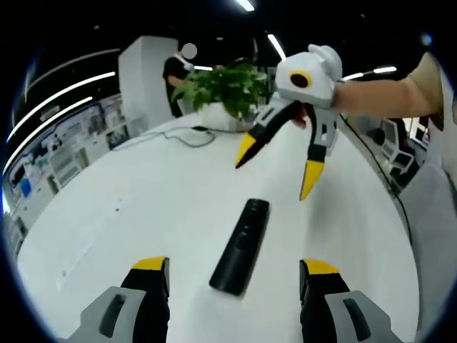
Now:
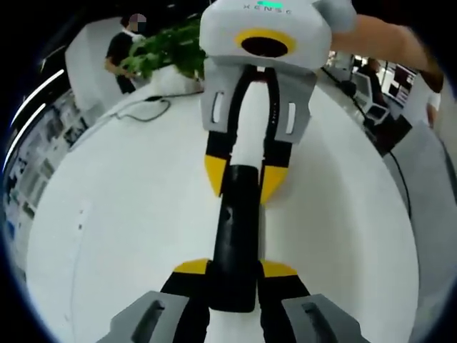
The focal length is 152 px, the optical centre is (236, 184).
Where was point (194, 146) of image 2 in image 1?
[232, 175]
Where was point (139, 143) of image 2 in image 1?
[185, 163]
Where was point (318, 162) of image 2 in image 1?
[329, 200]
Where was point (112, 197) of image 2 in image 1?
[154, 197]
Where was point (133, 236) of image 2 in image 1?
[168, 227]
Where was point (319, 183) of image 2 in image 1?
[327, 215]
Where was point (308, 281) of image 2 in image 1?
hidden
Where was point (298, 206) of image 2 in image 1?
[305, 230]
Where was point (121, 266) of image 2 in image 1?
[147, 247]
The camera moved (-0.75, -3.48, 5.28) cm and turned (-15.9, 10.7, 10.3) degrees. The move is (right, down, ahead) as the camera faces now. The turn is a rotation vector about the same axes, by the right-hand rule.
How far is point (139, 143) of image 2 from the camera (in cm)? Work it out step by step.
In image 1: (185, 163)
Lens distortion: too large to triangulate
Depth ≈ 28.0 cm
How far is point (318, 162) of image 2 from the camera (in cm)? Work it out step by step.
In image 1: (329, 200)
Lens distortion: too large to triangulate
Depth ≈ 21.7 cm
